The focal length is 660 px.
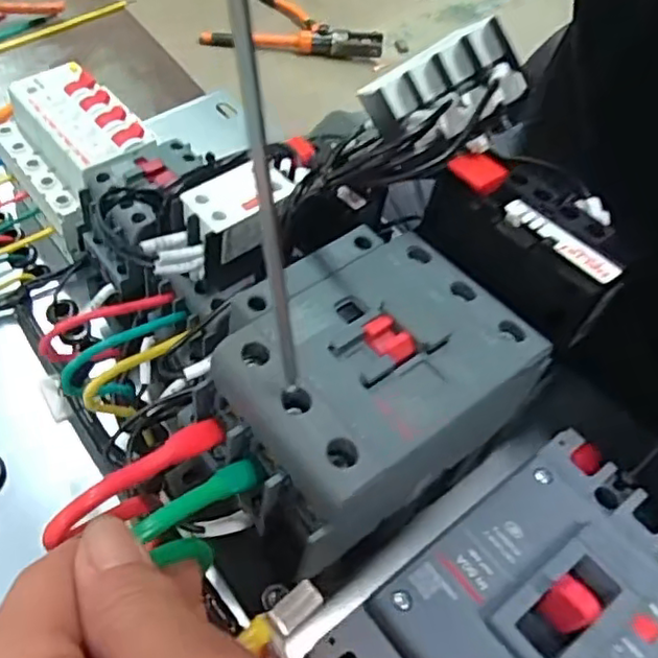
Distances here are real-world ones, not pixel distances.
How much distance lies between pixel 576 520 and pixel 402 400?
79 millimetres

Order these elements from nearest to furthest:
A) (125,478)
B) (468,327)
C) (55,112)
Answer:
1. (125,478)
2. (468,327)
3. (55,112)

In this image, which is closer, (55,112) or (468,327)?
(468,327)

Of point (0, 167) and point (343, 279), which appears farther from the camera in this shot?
point (0, 167)

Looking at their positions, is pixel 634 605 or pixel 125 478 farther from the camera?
pixel 634 605

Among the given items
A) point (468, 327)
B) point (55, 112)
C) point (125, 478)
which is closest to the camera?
point (125, 478)

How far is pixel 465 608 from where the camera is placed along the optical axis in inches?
8.71

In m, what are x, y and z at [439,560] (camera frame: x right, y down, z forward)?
(0.032, 0.072, 0.229)

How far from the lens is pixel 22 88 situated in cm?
33.5

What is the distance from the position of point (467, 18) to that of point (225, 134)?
156.2cm

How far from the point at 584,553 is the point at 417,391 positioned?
0.075 meters

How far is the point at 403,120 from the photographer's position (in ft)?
0.766

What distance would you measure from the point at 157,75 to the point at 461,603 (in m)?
0.421

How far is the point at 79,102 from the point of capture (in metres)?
0.334

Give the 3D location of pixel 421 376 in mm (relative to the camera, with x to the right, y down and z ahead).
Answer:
(26, 13, 216)

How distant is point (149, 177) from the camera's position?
290mm

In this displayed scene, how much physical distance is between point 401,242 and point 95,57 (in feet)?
1.244

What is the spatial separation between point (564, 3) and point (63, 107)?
1.896 meters

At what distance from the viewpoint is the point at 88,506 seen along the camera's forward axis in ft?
0.645

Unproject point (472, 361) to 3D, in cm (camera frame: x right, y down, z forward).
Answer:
(4.2, 0.9, 22.1)

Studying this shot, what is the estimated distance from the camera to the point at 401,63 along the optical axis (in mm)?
1595

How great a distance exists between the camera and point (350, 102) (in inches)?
60.90

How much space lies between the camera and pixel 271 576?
269mm
